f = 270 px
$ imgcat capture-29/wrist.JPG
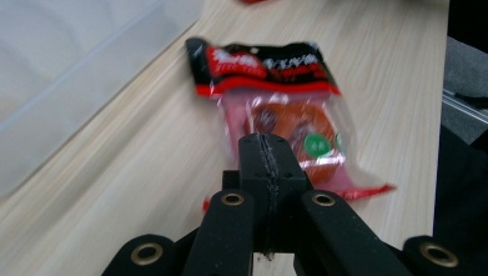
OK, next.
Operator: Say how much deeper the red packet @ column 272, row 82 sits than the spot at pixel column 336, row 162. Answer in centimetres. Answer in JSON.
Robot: {"answer_cm": 2.7}
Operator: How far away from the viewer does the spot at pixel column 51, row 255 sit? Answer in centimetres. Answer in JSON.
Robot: {"answer_cm": 13.1}
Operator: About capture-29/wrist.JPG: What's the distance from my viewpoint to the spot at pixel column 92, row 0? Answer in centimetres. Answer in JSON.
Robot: {"answer_cm": 13.7}
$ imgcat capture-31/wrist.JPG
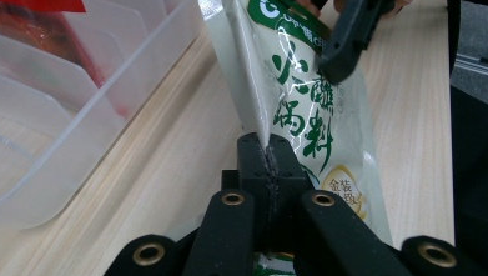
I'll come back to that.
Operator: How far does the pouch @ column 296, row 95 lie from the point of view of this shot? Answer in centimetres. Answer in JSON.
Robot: {"answer_cm": 12.5}
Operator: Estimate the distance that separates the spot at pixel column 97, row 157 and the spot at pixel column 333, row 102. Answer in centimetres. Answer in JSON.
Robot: {"answer_cm": 15.0}
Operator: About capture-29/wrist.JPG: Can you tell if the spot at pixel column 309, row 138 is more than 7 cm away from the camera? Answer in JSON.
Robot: {"answer": true}
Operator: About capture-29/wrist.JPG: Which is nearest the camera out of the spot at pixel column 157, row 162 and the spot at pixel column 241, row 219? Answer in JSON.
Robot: {"answer": "spot at pixel column 241, row 219"}
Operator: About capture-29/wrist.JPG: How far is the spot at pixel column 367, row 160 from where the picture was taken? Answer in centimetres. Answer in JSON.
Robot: {"answer_cm": 19.5}
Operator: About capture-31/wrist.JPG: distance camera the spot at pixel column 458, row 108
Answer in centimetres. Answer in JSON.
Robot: {"answer_cm": 29.5}
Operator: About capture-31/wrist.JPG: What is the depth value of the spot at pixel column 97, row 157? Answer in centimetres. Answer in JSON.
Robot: {"answer_cm": 17.4}
